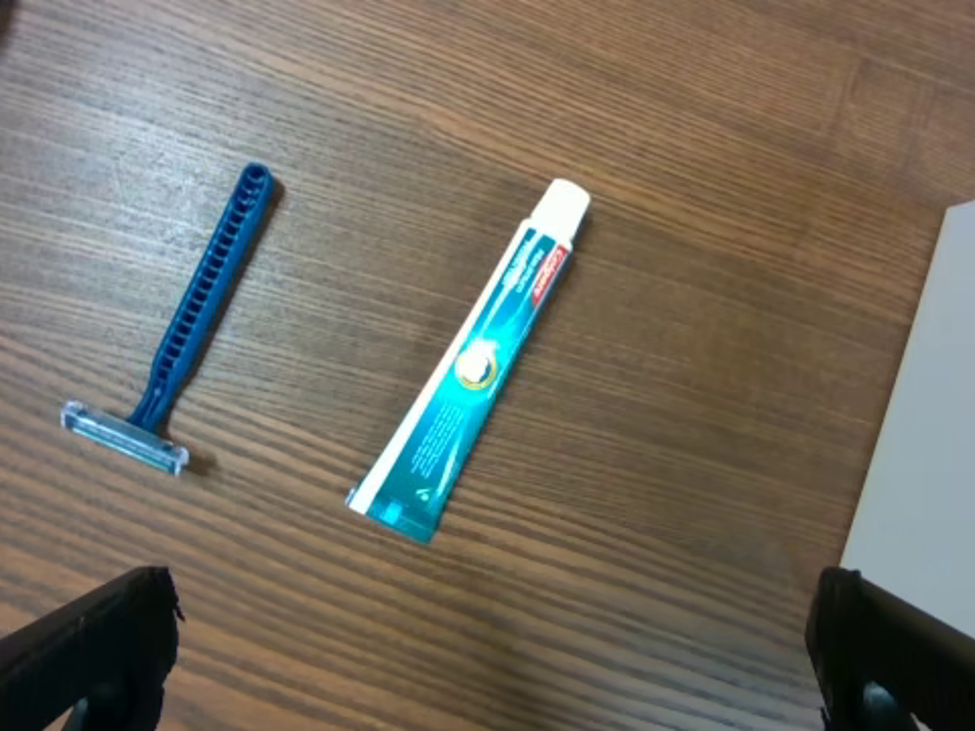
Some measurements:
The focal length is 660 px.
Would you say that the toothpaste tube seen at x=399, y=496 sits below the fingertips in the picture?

No.

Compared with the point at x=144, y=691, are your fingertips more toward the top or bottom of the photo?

The fingertips are nearer the top of the photo than the point at x=144, y=691.

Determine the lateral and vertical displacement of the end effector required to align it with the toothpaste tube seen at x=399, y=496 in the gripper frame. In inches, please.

The sideways and vertical offset from the gripper's axis to the toothpaste tube seen at x=399, y=496 is 1.4 inches to the left and 3.1 inches down.

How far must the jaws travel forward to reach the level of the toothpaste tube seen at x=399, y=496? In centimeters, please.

12.8 centimeters ahead.

